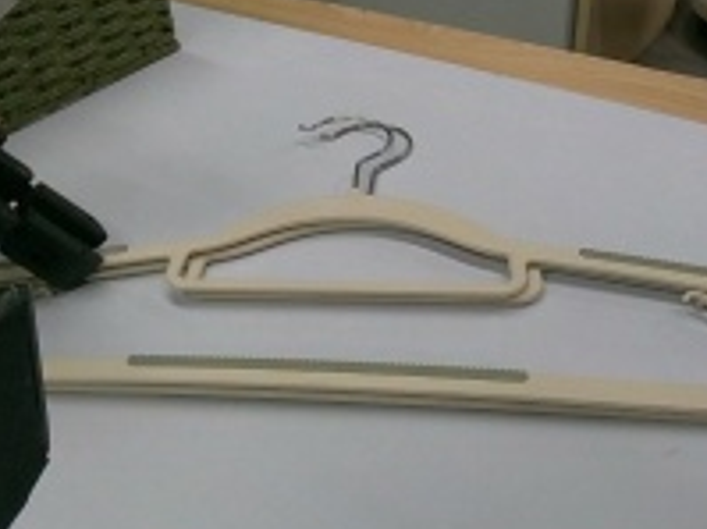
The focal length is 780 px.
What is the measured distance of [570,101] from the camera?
44.7 centimetres

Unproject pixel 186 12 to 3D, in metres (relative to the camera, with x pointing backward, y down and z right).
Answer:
(-0.609, -0.201, -0.133)

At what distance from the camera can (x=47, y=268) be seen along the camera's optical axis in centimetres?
33.1

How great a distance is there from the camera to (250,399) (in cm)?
28.4

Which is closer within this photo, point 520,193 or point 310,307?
point 310,307

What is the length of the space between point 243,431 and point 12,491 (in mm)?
193

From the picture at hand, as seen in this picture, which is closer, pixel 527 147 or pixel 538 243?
pixel 538 243

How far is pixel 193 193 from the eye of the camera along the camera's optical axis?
0.399m

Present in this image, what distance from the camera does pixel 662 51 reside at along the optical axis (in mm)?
1832

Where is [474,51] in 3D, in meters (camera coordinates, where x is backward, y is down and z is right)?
(-0.557, -0.153, 0.086)

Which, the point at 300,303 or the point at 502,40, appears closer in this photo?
the point at 300,303

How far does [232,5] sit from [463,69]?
25.8cm

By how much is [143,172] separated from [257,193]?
72 mm

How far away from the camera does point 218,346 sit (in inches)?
12.12

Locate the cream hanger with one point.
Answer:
(364, 264)

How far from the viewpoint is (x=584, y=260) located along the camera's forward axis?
32.6cm

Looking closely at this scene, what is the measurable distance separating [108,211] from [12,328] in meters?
0.323

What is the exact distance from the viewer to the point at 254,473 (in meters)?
0.258
